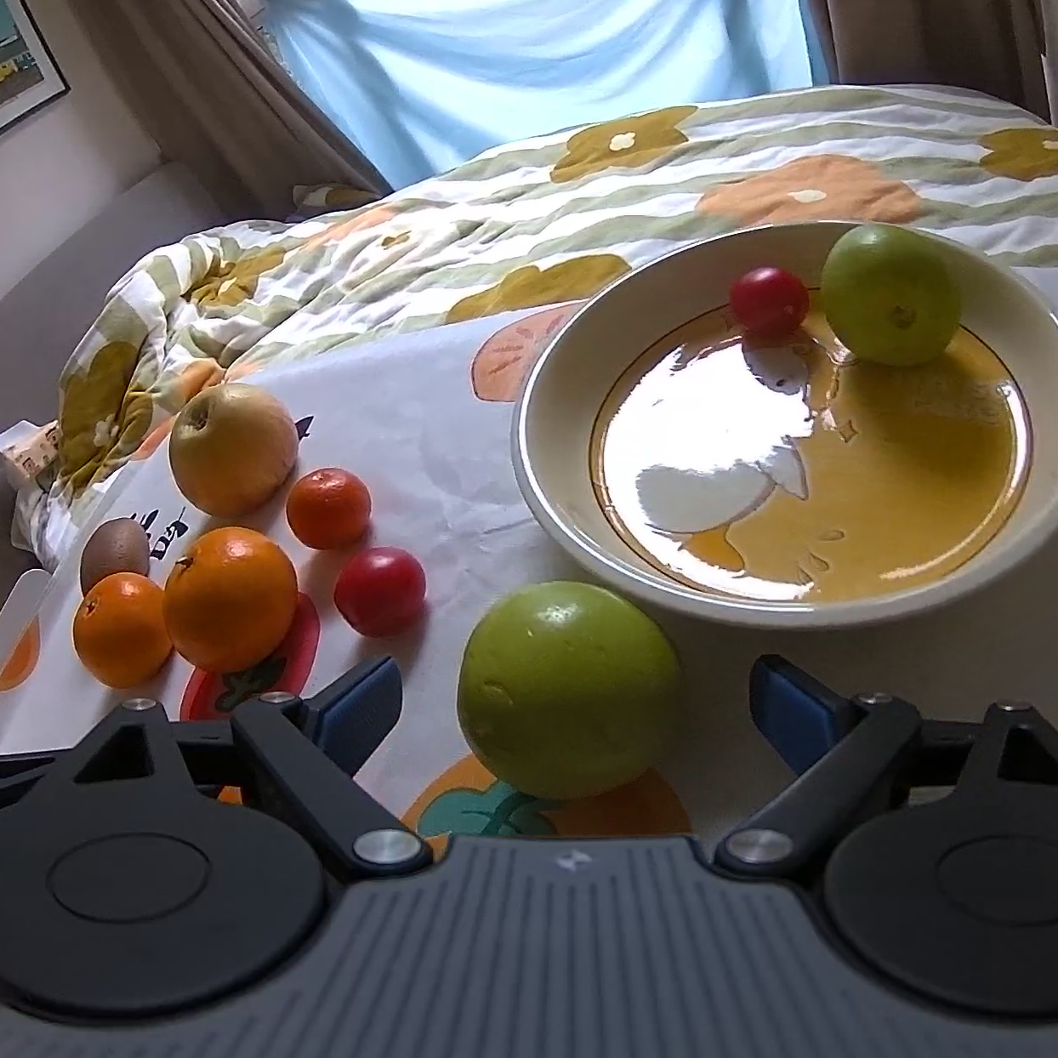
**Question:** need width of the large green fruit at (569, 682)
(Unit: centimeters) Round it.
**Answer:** 4

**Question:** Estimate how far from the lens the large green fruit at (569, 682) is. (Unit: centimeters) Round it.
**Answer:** 12

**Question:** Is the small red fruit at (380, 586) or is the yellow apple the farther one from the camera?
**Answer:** yellow apple

